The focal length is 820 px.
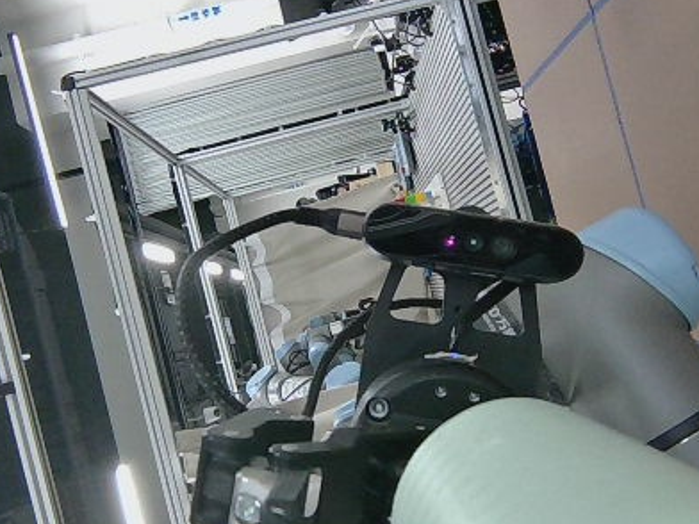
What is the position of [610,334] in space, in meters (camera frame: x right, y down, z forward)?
(0.124, 0.034, 0.389)

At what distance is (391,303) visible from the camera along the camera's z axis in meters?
0.333

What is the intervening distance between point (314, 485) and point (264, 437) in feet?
0.157

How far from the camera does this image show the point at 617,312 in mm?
392

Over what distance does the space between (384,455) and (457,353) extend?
2.20 inches

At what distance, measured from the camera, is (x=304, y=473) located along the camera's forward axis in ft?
0.913

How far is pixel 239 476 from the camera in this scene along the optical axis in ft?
0.957

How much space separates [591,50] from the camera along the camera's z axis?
0.999 metres

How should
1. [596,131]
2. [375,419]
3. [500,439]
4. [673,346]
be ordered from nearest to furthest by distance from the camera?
[500,439] < [375,419] < [673,346] < [596,131]

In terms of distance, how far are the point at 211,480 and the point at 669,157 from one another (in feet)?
2.282

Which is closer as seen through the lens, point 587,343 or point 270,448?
point 270,448

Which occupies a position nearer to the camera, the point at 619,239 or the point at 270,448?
the point at 270,448

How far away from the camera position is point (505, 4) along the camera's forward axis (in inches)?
52.56

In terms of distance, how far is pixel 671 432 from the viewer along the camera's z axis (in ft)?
1.230

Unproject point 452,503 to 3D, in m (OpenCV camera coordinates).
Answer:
(0.024, 0.057, 0.193)

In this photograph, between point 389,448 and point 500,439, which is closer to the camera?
point 500,439

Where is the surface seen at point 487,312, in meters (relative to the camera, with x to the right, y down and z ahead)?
(0.057, 0.021, 0.336)

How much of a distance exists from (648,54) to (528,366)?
62.0 cm

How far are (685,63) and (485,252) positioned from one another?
55.7cm

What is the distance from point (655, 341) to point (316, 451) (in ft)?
0.619

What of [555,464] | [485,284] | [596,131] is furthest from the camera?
[596,131]

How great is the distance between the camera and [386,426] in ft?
0.970

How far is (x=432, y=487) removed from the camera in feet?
0.673
